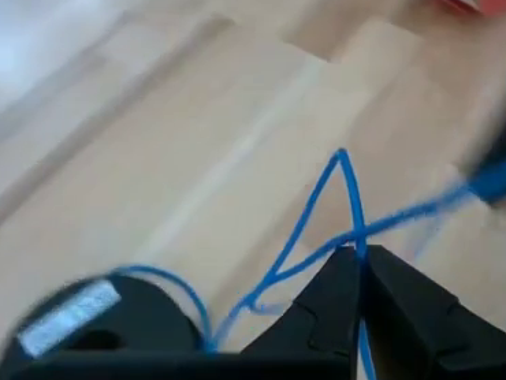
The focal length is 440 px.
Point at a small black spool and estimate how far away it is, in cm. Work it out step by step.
Position in the image: (145, 326)
Endpoints: (5, 343), (178, 307)
Size in the image = √((178 − 5)² + (343 − 307)²) = 177 px
True size ≈ 6.0 cm
Distance = focal length × true size ÷ size in the image = 440 × 6.0 ÷ 177 = 14.9 cm
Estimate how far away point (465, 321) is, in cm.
6.6
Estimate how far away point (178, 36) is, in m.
0.278
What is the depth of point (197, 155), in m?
0.234
